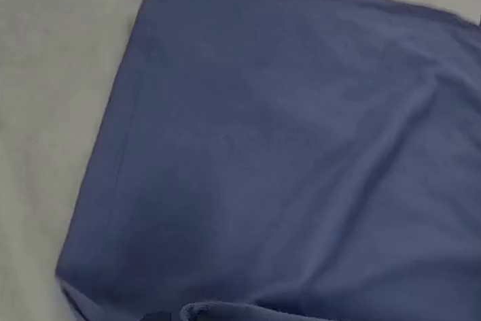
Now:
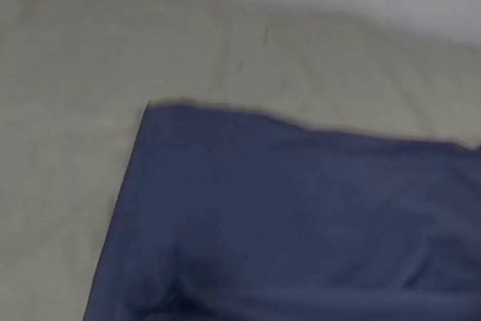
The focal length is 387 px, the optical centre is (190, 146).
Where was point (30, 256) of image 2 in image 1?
[50, 63]
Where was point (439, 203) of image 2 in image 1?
[441, 55]
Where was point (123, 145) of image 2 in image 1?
out of view
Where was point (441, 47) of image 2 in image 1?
out of view
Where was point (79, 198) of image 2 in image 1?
[96, 21]
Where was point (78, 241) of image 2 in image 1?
[98, 51]
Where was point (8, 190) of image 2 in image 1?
[25, 18]
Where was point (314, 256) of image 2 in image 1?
[328, 73]
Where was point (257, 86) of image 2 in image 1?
out of view
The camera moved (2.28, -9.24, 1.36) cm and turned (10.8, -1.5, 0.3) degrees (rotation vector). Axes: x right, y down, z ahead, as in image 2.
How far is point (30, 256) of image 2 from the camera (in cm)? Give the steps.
In image 1: (50, 63)
Lens distortion: too large to triangulate
Depth ~ 27.4 cm
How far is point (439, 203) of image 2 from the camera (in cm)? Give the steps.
In image 1: (441, 55)
Lens distortion: too large to triangulate
Depth ~ 35.3 cm
